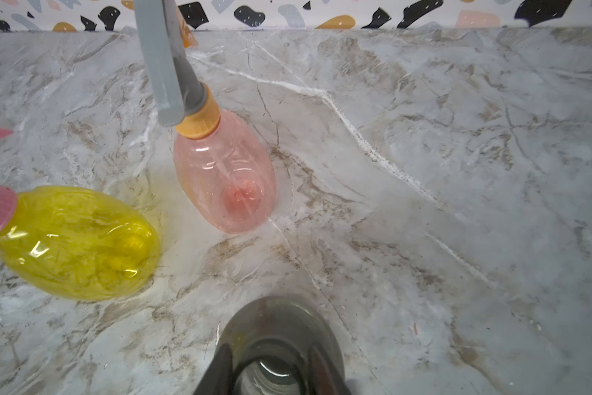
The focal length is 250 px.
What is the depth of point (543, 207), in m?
0.237
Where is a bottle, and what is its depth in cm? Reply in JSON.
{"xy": [225, 174], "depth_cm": 18.7}
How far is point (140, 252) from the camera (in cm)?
22.8
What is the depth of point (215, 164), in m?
0.179
